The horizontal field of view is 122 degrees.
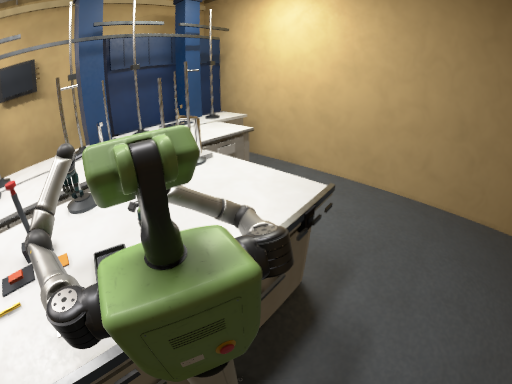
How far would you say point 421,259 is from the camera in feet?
6.900

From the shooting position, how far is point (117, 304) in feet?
0.945

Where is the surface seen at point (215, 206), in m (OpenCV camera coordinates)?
(-0.136, 0.049, 0.799)

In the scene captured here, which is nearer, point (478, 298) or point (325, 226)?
point (478, 298)

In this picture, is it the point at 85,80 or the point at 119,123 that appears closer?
the point at 85,80

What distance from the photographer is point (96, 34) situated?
2243 mm

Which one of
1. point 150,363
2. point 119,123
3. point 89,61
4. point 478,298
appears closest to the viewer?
point 150,363

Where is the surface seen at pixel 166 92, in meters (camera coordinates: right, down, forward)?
(-1.692, -1.881, 4.047)

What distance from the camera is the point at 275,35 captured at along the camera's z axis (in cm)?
372.4

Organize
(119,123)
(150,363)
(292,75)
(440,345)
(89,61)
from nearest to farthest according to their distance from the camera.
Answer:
(150,363) < (440,345) < (89,61) < (119,123) < (292,75)

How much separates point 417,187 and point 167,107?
4617 millimetres

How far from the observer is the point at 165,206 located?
329 mm

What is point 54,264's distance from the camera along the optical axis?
0.405 meters

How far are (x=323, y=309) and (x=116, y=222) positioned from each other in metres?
1.616

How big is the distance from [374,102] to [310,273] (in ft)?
8.920

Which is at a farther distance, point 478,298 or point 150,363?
point 478,298

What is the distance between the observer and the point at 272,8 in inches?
137.97

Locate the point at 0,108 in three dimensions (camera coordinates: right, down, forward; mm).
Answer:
(-4039, -1320, 2046)

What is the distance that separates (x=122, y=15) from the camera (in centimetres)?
314.1

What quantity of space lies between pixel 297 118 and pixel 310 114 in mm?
279

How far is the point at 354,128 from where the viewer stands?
3.549 metres

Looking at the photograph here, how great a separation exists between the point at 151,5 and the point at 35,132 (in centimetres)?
327.2

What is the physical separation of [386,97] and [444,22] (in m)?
1.544
